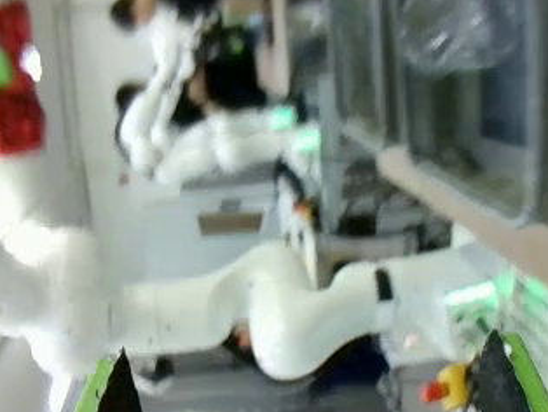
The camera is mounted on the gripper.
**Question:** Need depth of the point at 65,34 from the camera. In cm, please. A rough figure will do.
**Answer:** 597

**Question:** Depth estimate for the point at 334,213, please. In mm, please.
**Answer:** 2467

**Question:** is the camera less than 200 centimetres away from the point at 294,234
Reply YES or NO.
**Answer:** NO

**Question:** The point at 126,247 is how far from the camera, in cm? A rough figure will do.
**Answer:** 659

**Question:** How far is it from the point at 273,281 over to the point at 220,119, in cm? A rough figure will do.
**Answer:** 180

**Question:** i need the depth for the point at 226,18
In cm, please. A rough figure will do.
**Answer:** 262

